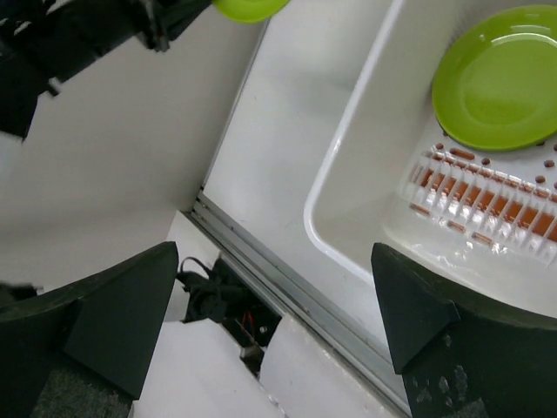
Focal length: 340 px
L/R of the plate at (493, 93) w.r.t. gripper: right
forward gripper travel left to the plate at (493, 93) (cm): 25.5
